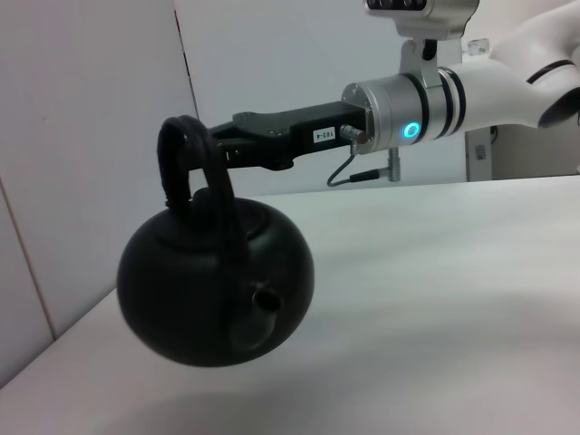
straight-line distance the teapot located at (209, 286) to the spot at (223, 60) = 59.1 centimeters
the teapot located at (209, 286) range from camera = 31.5 centimeters
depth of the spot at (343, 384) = 41.9 centimeters
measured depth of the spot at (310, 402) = 40.6 centimeters
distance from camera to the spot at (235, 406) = 41.6 centimeters
